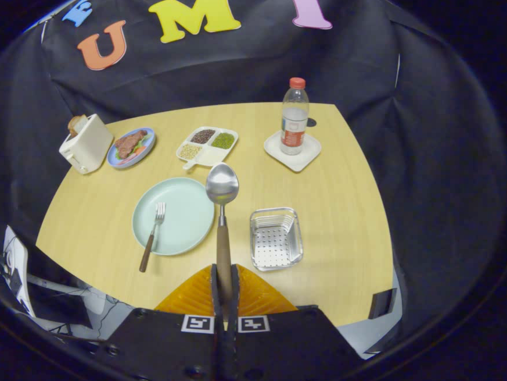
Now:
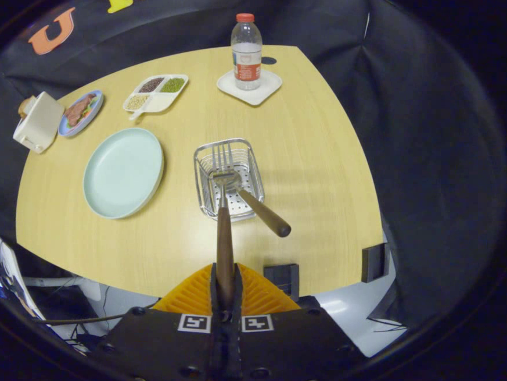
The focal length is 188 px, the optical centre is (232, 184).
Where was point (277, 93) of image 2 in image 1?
[316, 159]
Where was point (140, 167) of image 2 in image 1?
[191, 214]
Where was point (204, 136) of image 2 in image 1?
[250, 195]
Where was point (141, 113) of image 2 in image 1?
[194, 164]
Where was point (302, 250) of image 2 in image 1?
[322, 295]
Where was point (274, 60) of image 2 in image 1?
[315, 122]
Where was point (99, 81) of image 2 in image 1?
[149, 117]
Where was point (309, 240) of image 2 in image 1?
[329, 287]
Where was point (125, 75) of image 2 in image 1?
[175, 117]
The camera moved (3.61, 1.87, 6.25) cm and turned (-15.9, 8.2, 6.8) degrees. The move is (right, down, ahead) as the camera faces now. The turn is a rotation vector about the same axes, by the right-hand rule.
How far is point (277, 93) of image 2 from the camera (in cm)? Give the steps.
Same point in image 1: (316, 159)
Lens distortion: too large to triangulate
Estimated depth ≈ 39.1 cm
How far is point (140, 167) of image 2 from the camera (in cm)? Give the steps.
Same point in image 1: (191, 214)
Lens distortion: too large to triangulate
Estimated depth ≈ 34.7 cm
